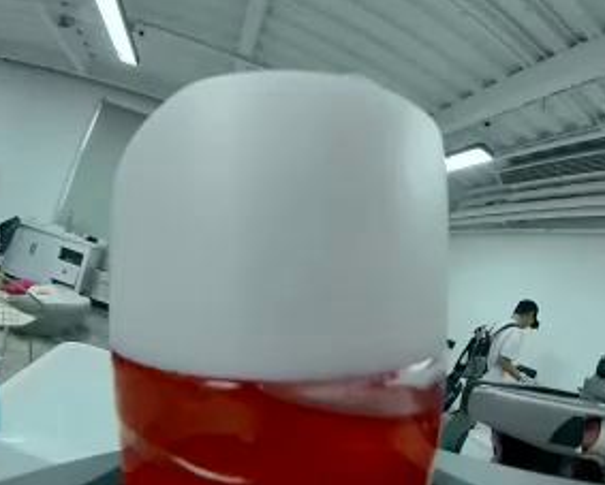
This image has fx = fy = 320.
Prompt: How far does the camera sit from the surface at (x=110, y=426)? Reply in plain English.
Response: 64.2 cm from the camera.

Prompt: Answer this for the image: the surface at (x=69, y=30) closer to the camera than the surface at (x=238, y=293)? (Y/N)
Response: N

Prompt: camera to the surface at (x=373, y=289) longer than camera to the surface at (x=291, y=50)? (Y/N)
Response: N

